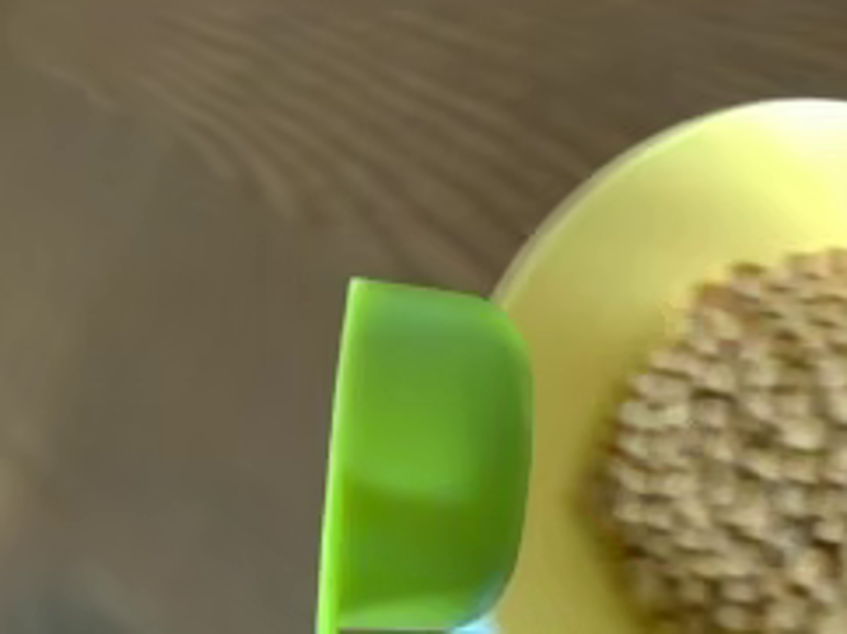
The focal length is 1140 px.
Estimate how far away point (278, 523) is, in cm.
42.9
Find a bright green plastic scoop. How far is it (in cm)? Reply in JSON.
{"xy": [432, 376], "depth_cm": 12.2}
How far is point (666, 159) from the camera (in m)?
0.23
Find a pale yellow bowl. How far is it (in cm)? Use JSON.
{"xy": [768, 183], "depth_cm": 22.5}
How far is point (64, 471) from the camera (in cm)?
57.6
